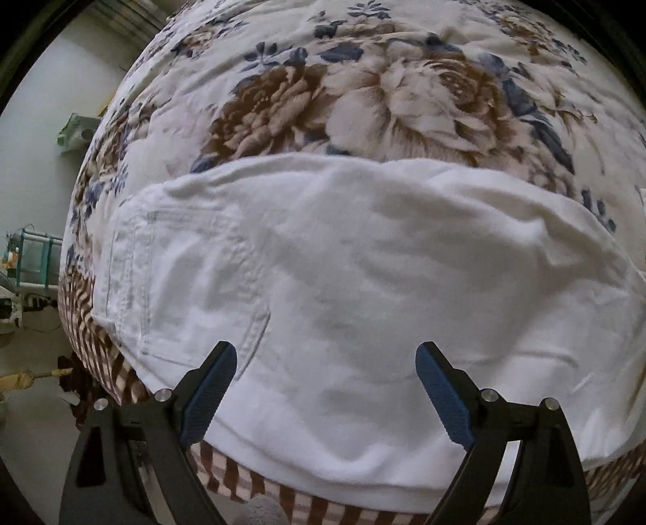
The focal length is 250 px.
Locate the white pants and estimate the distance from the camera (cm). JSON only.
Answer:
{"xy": [363, 282], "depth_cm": 13.8}

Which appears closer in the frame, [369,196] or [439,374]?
[439,374]

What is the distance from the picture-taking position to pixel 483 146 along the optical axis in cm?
15.9

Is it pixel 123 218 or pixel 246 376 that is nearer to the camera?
pixel 246 376

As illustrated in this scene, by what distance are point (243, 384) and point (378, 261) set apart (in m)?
0.121

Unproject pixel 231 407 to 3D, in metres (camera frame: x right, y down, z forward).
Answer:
(-0.068, 0.099, 0.155)

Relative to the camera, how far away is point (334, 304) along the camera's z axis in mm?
142

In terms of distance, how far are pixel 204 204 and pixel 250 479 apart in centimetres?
23.1

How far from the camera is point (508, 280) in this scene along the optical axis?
113 mm

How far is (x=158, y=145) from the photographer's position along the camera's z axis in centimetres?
25.9

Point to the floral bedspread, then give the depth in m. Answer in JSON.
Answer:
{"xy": [363, 80], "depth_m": 0.195}

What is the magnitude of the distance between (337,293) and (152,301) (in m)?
0.171

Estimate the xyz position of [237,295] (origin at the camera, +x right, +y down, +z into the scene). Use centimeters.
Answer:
(-5.9, 1.5, 16.1)

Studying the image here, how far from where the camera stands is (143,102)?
0.264 m

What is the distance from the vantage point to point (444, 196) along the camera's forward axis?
0.423ft

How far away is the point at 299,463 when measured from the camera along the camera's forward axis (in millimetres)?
128

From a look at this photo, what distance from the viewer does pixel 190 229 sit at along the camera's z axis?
18.0 centimetres

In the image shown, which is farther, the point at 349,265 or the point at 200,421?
the point at 349,265
